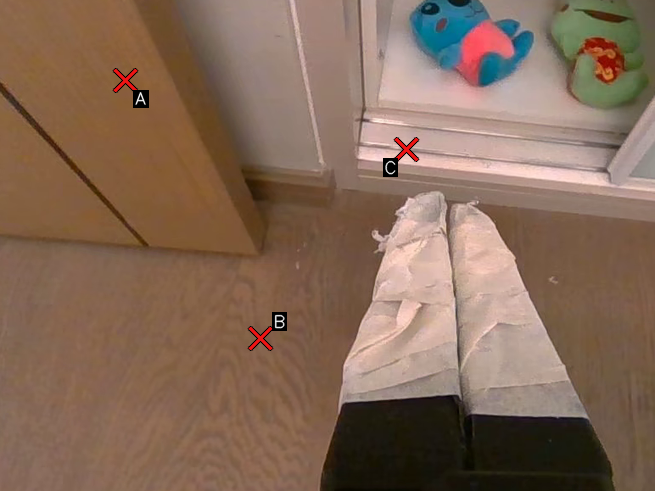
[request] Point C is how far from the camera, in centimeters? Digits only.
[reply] 79.7
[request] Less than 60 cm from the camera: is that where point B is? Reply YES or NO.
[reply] NO.
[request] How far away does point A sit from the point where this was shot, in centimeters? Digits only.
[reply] 46.1
